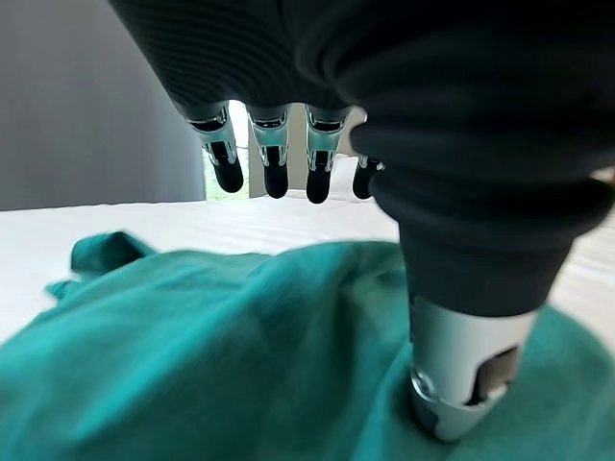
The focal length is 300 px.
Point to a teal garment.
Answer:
[212, 365]

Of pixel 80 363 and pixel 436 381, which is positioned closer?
pixel 436 381

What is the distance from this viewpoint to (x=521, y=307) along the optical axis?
0.062 meters

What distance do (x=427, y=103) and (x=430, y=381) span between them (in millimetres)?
68

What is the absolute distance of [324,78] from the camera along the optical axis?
0.207 feet

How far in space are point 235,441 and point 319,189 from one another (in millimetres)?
119

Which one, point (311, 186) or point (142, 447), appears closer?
point (142, 447)

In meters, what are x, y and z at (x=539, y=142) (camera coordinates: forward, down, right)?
(0.043, -0.015, 0.032)

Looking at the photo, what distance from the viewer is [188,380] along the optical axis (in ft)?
0.362

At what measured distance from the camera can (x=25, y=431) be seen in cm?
9.9

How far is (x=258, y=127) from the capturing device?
0.145 meters

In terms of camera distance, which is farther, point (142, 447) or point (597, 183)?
point (142, 447)

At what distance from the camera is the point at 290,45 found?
0.203ft

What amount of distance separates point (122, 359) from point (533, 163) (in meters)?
0.152

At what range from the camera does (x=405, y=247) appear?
0.220 feet

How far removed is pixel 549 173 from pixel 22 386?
0.169 meters

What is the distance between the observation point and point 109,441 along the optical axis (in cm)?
9.8

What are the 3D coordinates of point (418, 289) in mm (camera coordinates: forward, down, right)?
(69, 10, 24)
